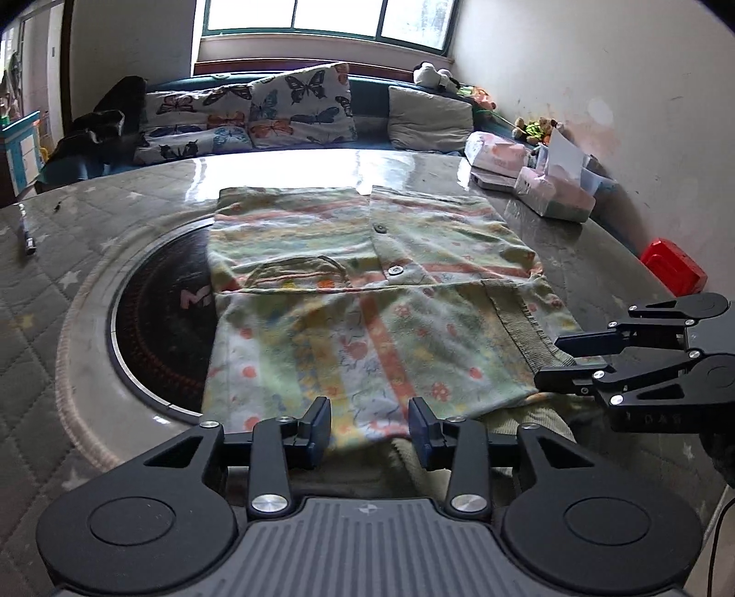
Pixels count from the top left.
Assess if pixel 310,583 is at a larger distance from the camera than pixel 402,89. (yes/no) no
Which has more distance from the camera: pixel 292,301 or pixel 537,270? pixel 537,270
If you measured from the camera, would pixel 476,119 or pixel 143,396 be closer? pixel 143,396
